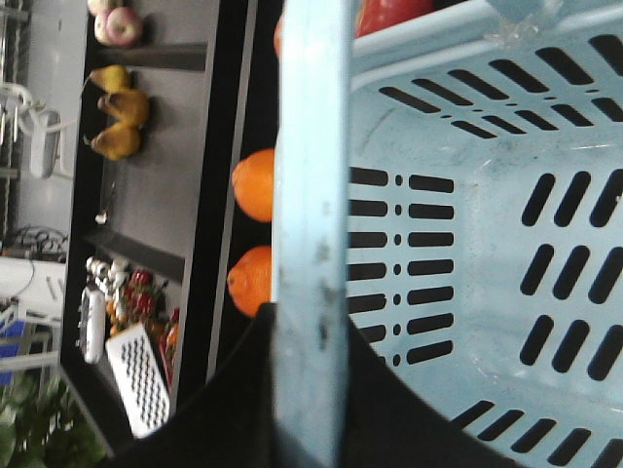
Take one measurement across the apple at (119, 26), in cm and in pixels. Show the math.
True size ~ 7.7 cm
Edge pixels: (106, 26), (142, 26)
Size in pixels = 142 - 106 = 36 px
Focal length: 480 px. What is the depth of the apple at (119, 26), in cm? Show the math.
Depth = focal length * true size / size in pixels = 480 * 7.7 / 36 = 102.7 cm
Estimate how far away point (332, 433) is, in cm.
7.7
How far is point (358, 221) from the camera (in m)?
0.295
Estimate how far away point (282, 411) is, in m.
0.080
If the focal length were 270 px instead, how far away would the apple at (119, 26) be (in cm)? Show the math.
Depth = focal length * true size / size in pixels = 270 * 7.7 / 36 = 57.8 cm
